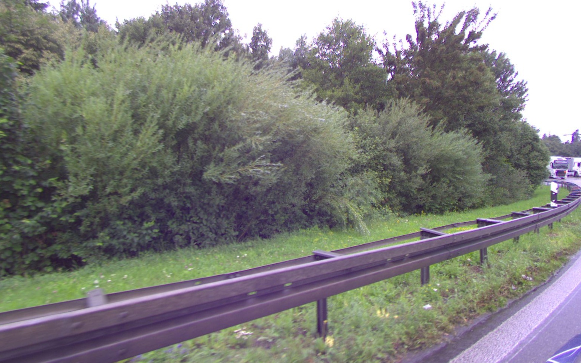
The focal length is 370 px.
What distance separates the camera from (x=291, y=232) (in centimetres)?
991

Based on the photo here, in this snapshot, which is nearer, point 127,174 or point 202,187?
point 127,174

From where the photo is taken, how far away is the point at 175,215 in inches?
323

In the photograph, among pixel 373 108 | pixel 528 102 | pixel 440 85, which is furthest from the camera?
pixel 528 102

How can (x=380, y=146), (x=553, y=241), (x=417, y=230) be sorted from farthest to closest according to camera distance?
(x=380, y=146) → (x=417, y=230) → (x=553, y=241)

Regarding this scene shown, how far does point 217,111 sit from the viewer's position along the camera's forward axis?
800cm

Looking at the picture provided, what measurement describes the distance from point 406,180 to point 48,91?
40.4 ft

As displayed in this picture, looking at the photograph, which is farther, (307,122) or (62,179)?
(307,122)

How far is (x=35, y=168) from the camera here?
7.06 metres

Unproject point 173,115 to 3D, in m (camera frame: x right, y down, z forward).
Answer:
(-2.21, -1.21, 6.87)

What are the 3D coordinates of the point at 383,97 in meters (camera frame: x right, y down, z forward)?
(4.88, -4.26, 20.08)

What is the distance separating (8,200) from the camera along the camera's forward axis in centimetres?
600

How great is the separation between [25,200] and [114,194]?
1435 mm

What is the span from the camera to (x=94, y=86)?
6.64m

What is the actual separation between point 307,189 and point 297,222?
3.40 feet

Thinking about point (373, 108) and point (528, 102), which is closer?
point (373, 108)

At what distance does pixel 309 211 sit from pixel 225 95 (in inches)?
188

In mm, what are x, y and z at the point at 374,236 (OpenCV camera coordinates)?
(1990, 1252, 9075)

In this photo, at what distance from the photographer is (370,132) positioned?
14.9m

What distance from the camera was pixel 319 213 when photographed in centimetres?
1143

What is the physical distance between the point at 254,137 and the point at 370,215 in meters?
4.76

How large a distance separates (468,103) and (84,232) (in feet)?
68.7

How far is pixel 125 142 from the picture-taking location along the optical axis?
6080 millimetres
